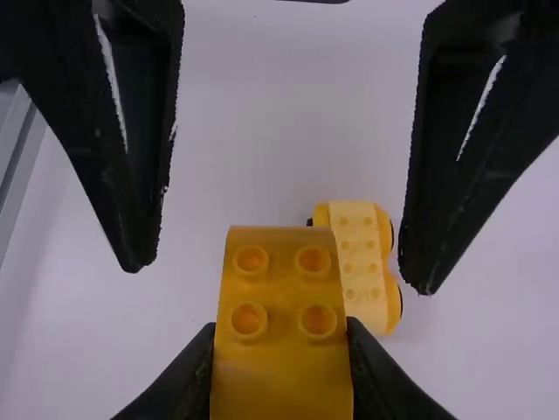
Question: closest to cam between point (424,188) and point (0,200)?
Answer: point (424,188)

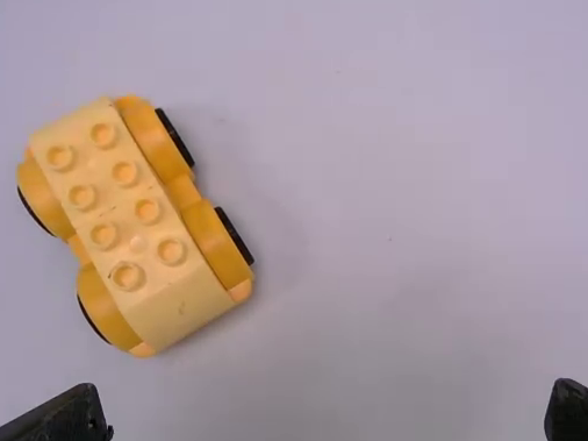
Question: closest to cam between point (71,159) and point (415,283)?
Answer: point (71,159)

